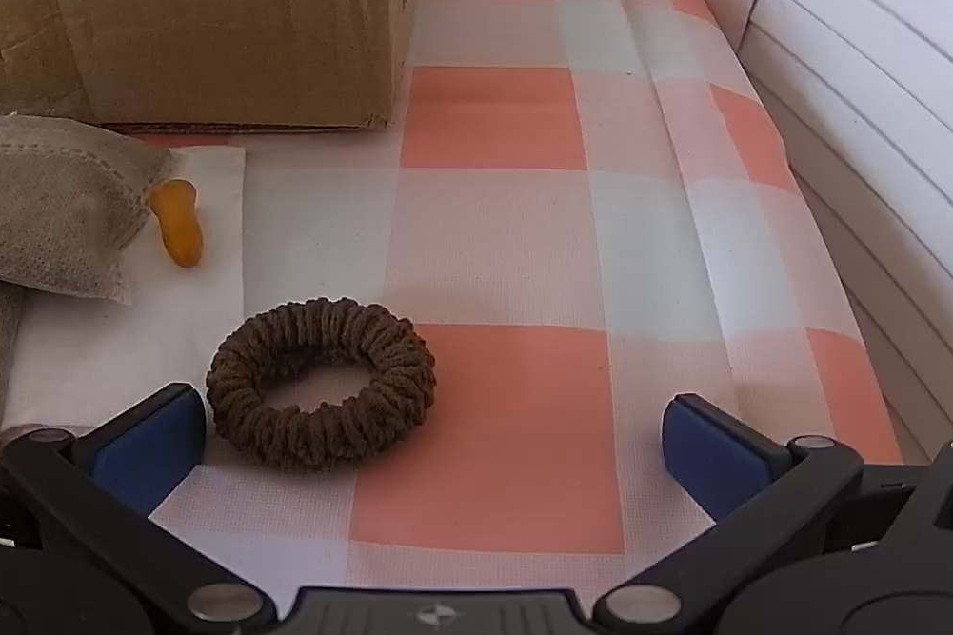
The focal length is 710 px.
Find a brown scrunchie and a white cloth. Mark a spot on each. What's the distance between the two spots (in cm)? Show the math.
Brown scrunchie: pixel (293, 338), depth: about 15.3 cm
White cloth: pixel (87, 360), depth: about 15.4 cm
Gap across the image: about 5.3 cm
Depth gap = 15.4 - 15.3 = 0.1 cm
Straight-line distance = sqrt(gap across the image^2 + depth gap^2) = sqrt(5.3^2 + 0.1^2) = 5.3 cm
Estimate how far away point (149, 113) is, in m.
0.21
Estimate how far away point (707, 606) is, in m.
0.06
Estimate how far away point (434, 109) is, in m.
0.23
